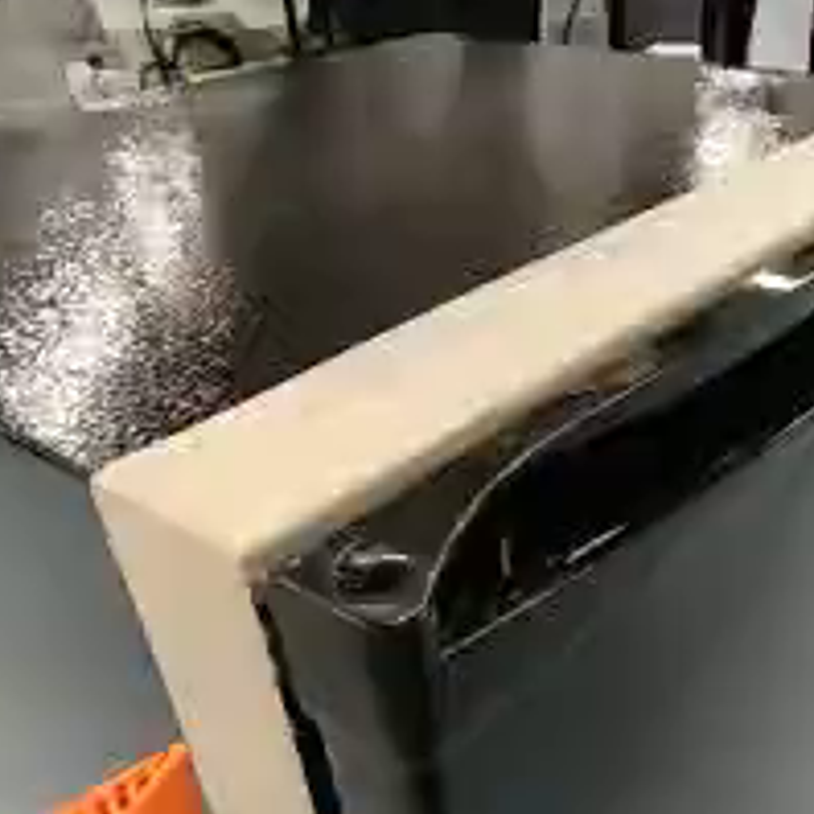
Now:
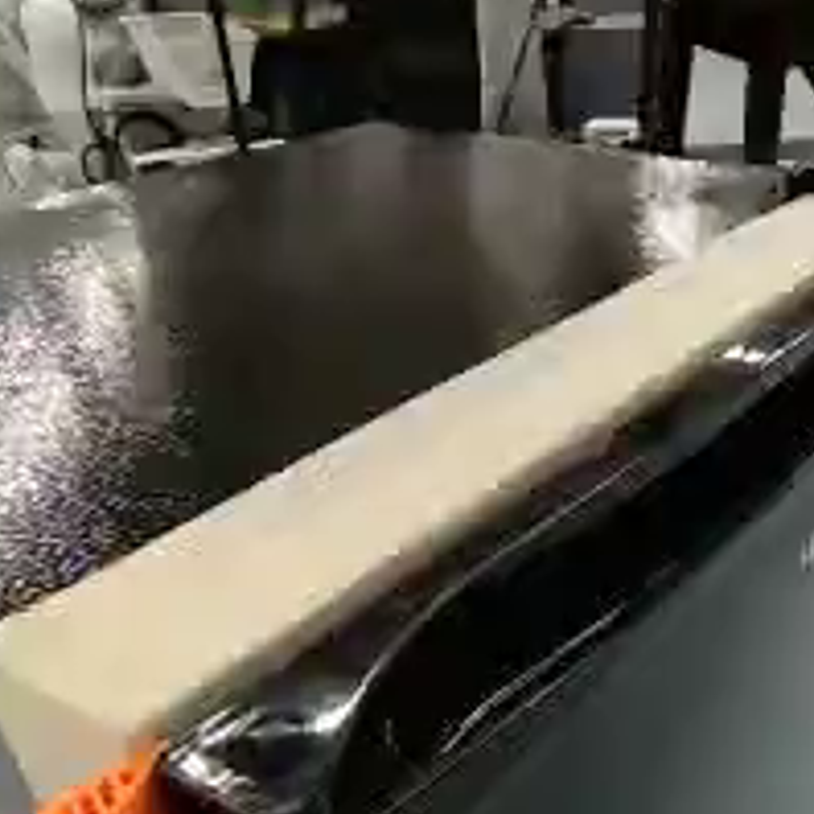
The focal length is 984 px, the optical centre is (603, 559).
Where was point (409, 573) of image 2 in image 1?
[496, 429]
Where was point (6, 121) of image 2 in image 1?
[66, 39]
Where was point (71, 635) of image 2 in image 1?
[186, 470]
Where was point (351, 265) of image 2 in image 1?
[426, 161]
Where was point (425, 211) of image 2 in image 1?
[488, 111]
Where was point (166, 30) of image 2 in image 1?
out of view
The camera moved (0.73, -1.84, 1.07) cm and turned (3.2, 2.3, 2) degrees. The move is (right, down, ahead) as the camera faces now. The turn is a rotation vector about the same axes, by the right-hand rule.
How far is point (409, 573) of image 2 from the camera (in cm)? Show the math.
Match in image 1: (496, 429)
Lens distortion: small
With the camera's turn undone = (496, 429) rotated by (-3.2, -2.3, -2) degrees = (453, 489)
Disparity in y = 489 − 573 = -84 px
Pixels from centre = 489 − 559 = -70 px
Depth = (focal length × move down − pixels from centre × move ahead) ÷ disparity = (984 × (-1.84) − (-70) × 1.07) ÷ (-84) = (-1810.56 − (-74.9)) ÷ (-84) = -1735.66 ÷ (-84) = 20.7 cm
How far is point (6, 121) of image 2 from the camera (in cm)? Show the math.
Match in image 1: (66, 39)
Lens distortion: small
With the camera's turn undone = (66, 39) rotated by (-3.2, -2.3, -2) degrees = (12, 116)
Disparity in x = 12 − 6 = 6 px, too small to triangulate
Estimated depth ≈ 247.8 cm
